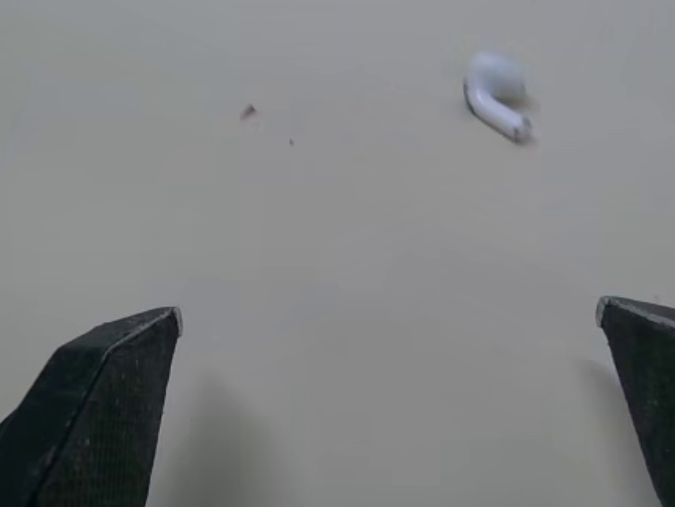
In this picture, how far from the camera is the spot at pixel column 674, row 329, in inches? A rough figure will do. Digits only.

3

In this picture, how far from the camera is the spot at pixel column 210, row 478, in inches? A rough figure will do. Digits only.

4

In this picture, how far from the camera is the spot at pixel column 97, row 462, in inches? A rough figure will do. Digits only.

3

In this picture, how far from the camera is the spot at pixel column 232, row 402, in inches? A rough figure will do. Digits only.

5

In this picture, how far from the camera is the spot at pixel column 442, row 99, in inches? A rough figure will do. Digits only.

7

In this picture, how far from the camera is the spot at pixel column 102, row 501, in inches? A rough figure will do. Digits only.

3

